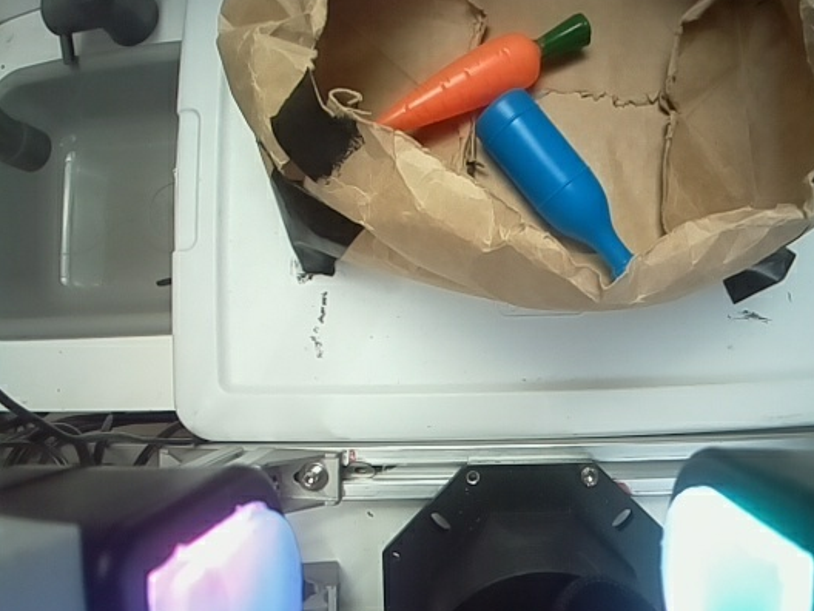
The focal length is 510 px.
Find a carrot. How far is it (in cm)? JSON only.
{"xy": [504, 64], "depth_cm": 26.0}
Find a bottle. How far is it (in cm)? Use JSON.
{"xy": [528, 147], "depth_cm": 24.9}
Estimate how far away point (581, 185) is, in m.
0.246
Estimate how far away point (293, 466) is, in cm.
27.9
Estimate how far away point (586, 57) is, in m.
0.281
